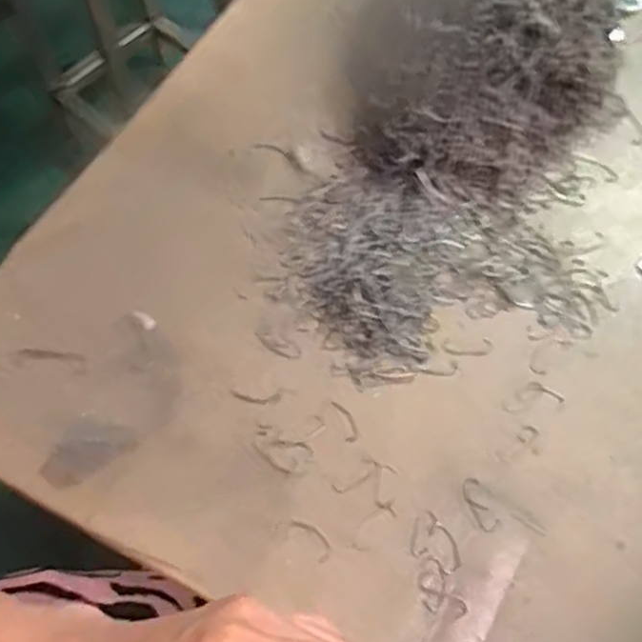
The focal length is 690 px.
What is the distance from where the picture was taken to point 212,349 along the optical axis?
491 mm

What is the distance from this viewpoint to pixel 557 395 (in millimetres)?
470

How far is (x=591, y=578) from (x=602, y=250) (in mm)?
247

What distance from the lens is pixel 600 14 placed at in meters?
0.516

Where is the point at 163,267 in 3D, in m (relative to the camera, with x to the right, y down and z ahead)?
(-0.115, -0.039, 0.516)

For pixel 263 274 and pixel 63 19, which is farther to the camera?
pixel 63 19

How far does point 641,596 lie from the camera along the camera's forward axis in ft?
1.353

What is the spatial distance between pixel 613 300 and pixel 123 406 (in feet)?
1.186

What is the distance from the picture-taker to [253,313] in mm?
500

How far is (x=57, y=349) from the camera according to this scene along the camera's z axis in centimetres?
49.0

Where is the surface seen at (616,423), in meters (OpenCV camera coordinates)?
(0.203, 0.070, 0.459)

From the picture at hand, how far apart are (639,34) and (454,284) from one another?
0.332 m

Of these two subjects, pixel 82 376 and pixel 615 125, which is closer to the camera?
pixel 82 376

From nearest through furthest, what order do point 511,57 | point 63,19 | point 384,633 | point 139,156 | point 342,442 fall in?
point 384,633 → point 342,442 → point 511,57 → point 139,156 → point 63,19

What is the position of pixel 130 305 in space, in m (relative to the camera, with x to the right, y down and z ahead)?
(-0.135, -0.011, 0.502)

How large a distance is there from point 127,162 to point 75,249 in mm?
83

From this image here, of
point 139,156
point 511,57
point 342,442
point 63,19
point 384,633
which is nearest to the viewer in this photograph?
point 384,633

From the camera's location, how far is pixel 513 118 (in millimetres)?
529

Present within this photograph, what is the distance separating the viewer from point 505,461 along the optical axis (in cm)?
45.0

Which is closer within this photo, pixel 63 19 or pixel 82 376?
pixel 82 376

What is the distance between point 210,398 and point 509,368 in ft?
0.689

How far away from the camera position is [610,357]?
483 millimetres

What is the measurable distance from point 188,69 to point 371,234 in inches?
8.81
